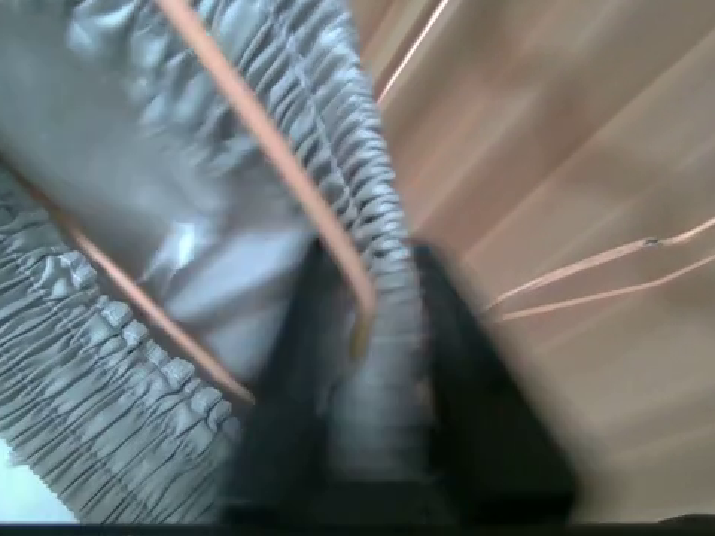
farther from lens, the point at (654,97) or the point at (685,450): the point at (685,450)
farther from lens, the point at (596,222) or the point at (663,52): the point at (596,222)
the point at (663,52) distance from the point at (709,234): 0.209 m
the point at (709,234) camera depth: 0.570 m
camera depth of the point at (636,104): 0.560 m
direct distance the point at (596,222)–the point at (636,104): 0.151 m
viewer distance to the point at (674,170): 0.564 m
